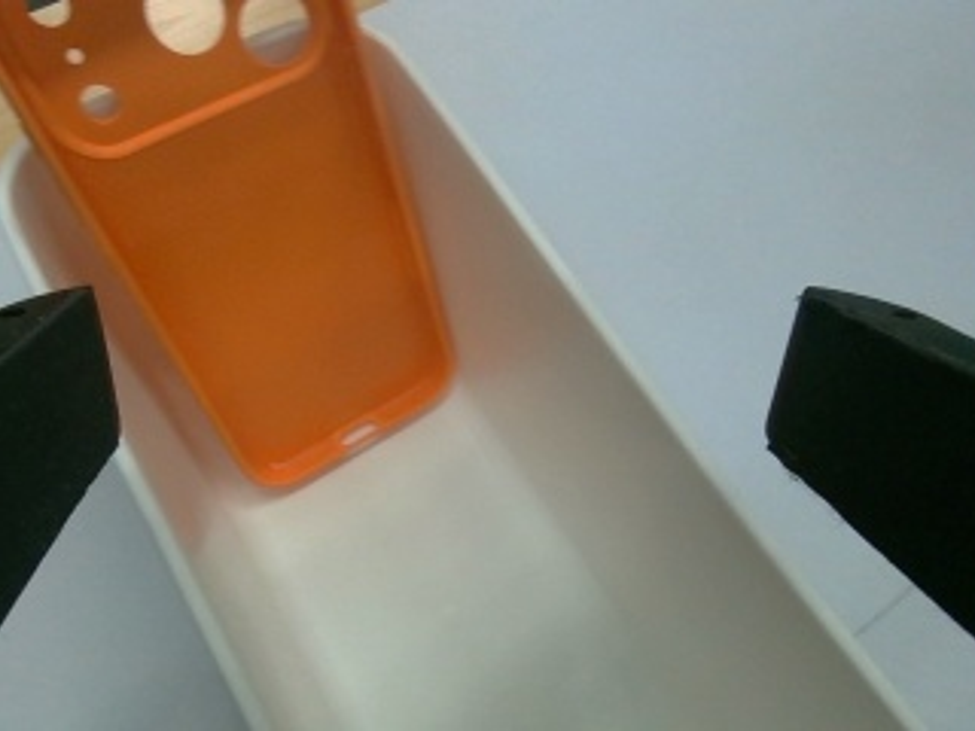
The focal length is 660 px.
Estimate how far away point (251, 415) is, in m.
0.195
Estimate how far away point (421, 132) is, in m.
0.165
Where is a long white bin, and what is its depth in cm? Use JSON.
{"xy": [519, 577], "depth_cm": 20.3}
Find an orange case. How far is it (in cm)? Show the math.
Location: (230, 178)
Endpoints: (111, 253), (372, 97)
Apparent size = sqrt((372 - 111)^2 + (253 - 97)^2) = 304 px
Real size: about 7.4 cm
Distance = focal length * real size / apparent size = 660 * 7.4 / 304 = 16.1 cm
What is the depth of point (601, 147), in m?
0.266
